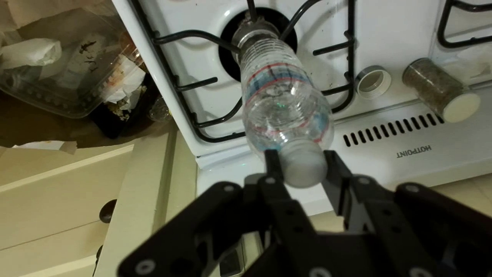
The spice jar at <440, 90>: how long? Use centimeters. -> About 10 centimeters.
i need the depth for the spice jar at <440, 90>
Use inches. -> About 13 inches.
